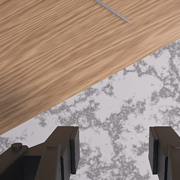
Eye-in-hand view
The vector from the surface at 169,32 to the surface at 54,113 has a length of 84.3 centimetres.
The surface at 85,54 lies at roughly 35.9 centimetres from the camera.
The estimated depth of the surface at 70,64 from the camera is 36.2 centimetres.
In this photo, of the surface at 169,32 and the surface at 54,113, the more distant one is the surface at 54,113.
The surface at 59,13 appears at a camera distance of 35.9 centimetres.
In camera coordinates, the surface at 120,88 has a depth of 109.6 centimetres.
